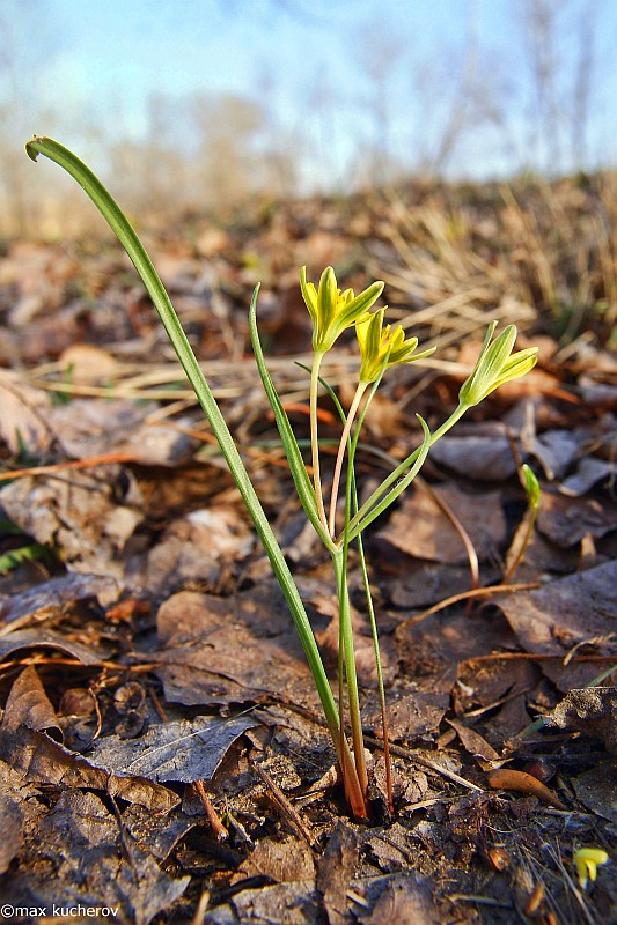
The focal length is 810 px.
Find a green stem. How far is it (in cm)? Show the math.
Location: (215, 424)
Edges: (44, 138), (364, 813)
Size in the image = sqrt((364 - 44)**2 + (813 - 138)**2) = 747 px
Physical size ~ 13.7 cm
Depth = focal length * physical size / size in the image = 810 * 13.7 / 747 = 14.9 cm
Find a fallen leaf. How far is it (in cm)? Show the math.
Location: (439, 530)
Edges: (380, 531), (505, 522)
Size in the image = sqrt((505 - 380)**2 + (531 - 522)**2) = 125 px
Physical size ~ 4.1 cm
Depth = focal length * physical size / size in the image = 810 * 4.1 / 125 = 26.6 cm
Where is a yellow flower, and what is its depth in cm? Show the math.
Location: (497, 365)
Edges: (461, 404), (515, 327)
Size in the image = sqrt((515 - 461)**2 + (404 - 327)**2) = 94 px
Physical size ~ 1.7 cm
Depth = focal length * physical size / size in the image = 810 * 1.7 / 94 = 14.6 cm
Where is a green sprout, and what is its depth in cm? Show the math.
Location: (303, 479)
Edges: (53, 141), (391, 807)
Size in the image = sqrt((391 - 53)**2 + (807 - 141)**2) = 747 px
Physical size ~ 13.8 cm
Depth = focal length * physical size / size in the image = 810 * 13.8 / 747 = 15.0 cm
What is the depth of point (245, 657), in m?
0.21
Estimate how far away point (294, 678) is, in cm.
20.2
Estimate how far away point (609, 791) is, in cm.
16.7
